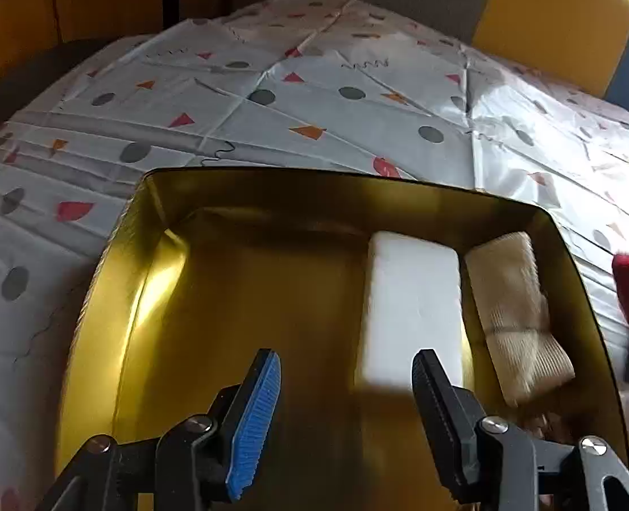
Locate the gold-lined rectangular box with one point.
x=137, y=277
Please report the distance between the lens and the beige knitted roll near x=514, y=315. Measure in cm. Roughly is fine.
18 cm
